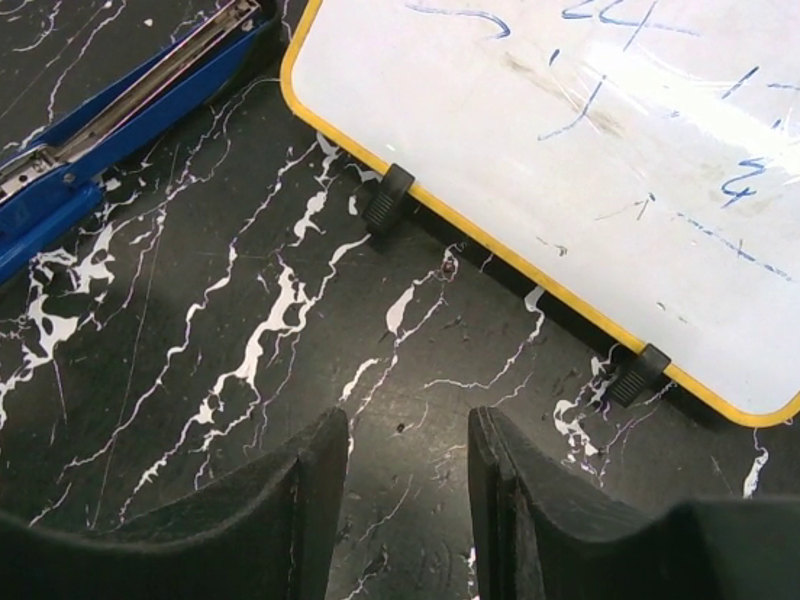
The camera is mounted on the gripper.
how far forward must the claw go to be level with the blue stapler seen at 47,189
The blue stapler seen at 47,189 is 16.2 cm ahead.
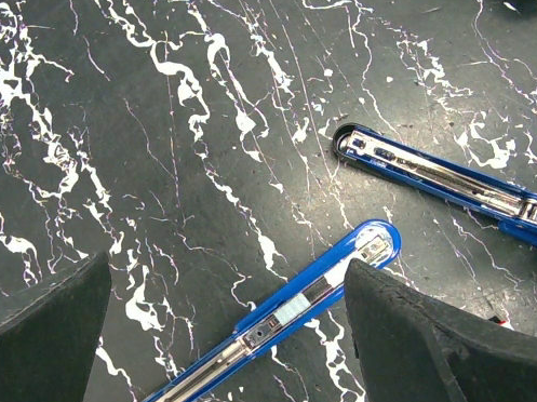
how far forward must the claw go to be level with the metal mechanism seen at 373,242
The metal mechanism seen at 373,242 is 11.1 cm ahead.
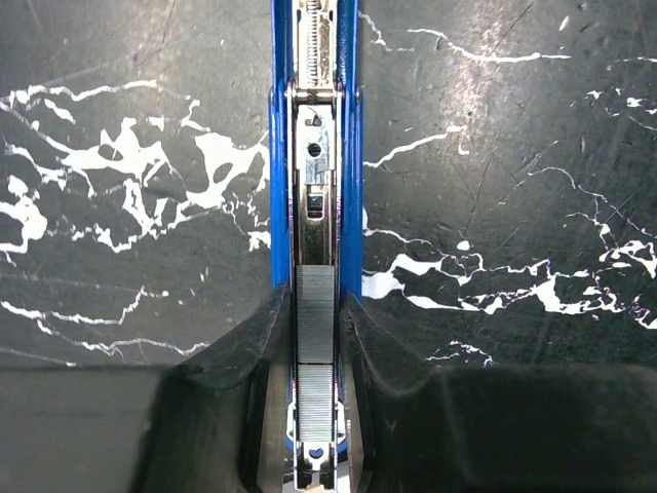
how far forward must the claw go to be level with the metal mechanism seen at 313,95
The metal mechanism seen at 313,95 is 2.8 cm ahead.
